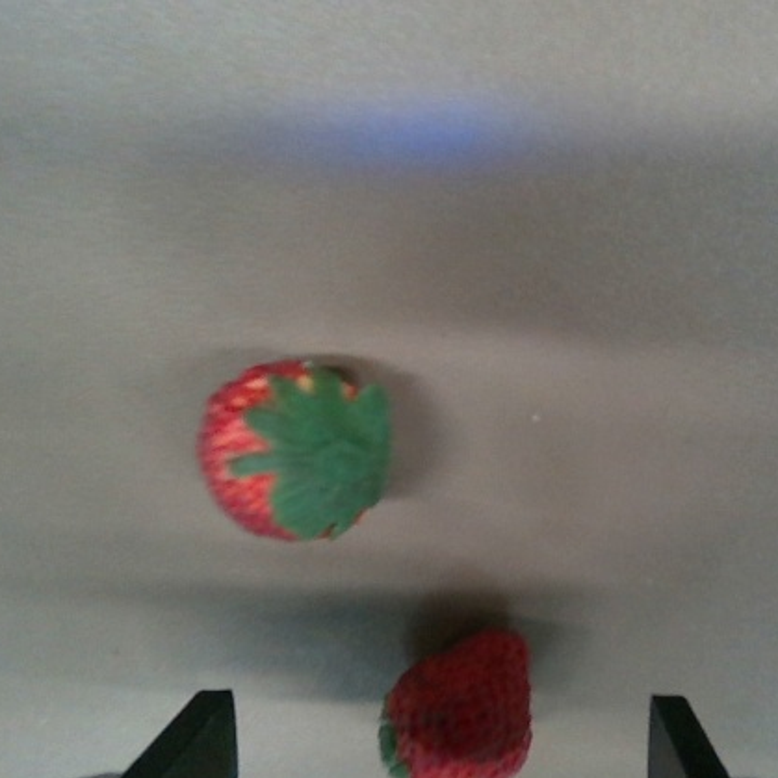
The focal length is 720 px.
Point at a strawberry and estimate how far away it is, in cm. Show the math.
Pixel: (292, 440)
Edge pixels: (199, 450), (389, 450)
Size in the image = 389 − 199 = 190 px
Physical size ≈ 3.0 cm
Depth = focal length × physical size ÷ size in the image = 720 × 3.0 ÷ 190 = 11.4 cm
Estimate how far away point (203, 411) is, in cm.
13.7
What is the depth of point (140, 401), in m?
0.136
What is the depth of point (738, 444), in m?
0.143
